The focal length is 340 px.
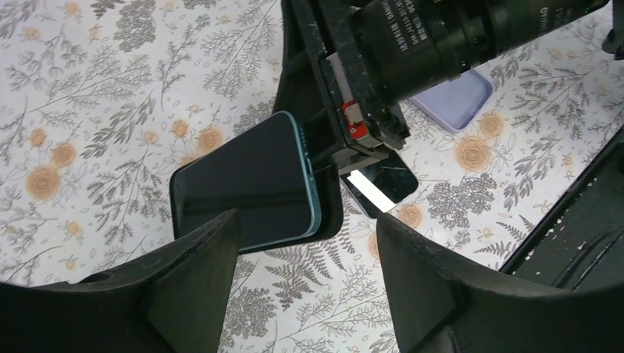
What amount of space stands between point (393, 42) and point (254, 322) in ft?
1.077

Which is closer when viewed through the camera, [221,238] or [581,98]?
[221,238]

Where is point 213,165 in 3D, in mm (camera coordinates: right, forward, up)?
(-66, 223, 8)

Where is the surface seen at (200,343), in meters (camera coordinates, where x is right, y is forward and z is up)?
(-0.035, 0.103, -0.052)

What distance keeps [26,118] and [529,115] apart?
60.3 cm

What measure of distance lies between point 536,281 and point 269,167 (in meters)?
0.358

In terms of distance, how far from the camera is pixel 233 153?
0.685ft

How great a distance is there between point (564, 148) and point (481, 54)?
0.313 metres

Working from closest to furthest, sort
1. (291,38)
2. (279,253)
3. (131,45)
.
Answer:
(291,38)
(279,253)
(131,45)

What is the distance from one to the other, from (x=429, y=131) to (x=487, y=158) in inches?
2.95

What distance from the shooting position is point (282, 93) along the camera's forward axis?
197mm

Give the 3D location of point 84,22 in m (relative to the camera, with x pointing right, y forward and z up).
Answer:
(-0.282, 0.411, 0.191)

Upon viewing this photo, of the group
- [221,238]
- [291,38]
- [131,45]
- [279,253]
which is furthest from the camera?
[131,45]

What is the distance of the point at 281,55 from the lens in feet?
1.330

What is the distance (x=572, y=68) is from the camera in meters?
0.402

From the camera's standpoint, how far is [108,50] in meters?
0.407

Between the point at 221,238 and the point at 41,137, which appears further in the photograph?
the point at 41,137

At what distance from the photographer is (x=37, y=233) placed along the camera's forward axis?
0.385 metres

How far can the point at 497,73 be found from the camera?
402mm

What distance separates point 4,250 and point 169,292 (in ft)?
1.467

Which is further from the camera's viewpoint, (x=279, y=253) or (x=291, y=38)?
(x=279, y=253)

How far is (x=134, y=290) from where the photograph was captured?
65 mm

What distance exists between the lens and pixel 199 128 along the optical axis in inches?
15.61
